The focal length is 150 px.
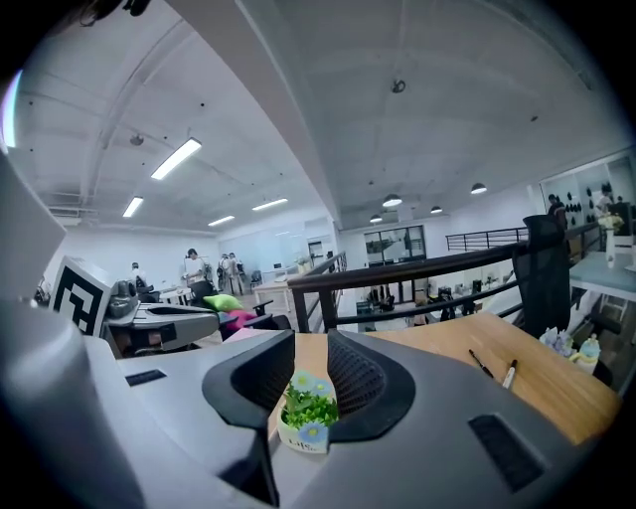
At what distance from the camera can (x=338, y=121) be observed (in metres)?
2.348

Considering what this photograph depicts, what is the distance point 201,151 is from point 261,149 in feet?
4.469

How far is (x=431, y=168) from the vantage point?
4042 millimetres

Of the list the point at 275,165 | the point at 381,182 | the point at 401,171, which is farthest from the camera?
the point at 381,182

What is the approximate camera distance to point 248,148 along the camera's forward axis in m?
2.813

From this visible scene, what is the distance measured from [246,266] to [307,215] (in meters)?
3.015

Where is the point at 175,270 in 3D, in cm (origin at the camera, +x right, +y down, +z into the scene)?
(-506.0, 52.4, 430.6)

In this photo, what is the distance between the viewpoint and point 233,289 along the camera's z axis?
5120 mm

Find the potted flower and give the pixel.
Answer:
(306, 417)

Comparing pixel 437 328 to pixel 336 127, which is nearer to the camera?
pixel 437 328

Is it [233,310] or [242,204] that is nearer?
[233,310]

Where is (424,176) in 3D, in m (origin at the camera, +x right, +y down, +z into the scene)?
(4.194, -3.057, 4.615)

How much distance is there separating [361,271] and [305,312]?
0.374 m

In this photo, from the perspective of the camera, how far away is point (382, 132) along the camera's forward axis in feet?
8.725

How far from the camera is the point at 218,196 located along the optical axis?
4.617 metres

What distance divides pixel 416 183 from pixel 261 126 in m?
6.026

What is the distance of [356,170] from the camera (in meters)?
4.259

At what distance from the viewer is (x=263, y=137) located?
258.7 centimetres
